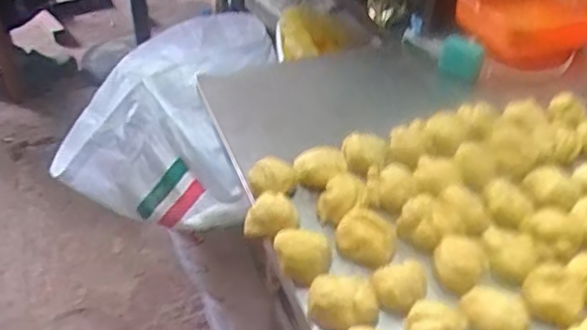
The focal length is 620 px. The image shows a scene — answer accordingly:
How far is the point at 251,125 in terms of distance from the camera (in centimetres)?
83.3

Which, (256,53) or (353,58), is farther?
(256,53)

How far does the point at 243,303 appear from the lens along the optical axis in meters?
1.064

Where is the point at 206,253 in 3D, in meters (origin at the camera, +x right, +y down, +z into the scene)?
(-0.137, 0.140, 0.977)

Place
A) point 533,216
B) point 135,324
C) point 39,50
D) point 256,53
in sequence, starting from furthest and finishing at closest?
point 39,50 → point 135,324 → point 256,53 → point 533,216

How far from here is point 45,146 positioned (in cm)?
175.6

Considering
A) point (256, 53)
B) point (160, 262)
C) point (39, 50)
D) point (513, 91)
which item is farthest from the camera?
point (39, 50)

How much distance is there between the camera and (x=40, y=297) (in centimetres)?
143.3

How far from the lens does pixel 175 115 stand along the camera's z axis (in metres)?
0.830

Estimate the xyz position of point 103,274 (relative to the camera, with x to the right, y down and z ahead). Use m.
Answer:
(-0.456, 0.264, 1.493)

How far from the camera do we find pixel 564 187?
548 millimetres

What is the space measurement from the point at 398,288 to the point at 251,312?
2.168 ft

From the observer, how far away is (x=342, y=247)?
511mm

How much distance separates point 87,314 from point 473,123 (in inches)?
42.45

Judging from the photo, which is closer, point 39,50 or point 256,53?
point 256,53

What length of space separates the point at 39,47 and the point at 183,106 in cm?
139.5

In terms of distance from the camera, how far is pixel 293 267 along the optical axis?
482 millimetres

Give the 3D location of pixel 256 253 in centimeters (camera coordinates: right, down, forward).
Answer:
(-5.6, 13.4, 93.5)

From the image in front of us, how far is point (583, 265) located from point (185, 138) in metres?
0.540

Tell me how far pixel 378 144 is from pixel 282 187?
0.349 feet

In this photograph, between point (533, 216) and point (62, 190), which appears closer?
point (533, 216)

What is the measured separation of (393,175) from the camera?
0.556 metres

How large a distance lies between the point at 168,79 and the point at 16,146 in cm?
111.9
